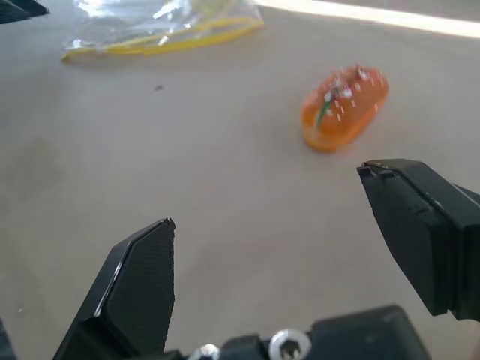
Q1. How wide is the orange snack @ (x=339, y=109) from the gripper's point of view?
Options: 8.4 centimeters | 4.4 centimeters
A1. 4.4 centimeters

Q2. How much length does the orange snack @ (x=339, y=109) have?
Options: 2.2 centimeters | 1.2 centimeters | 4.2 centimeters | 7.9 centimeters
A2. 7.9 centimeters

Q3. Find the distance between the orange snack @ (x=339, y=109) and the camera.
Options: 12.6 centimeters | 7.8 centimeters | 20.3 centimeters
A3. 20.3 centimeters

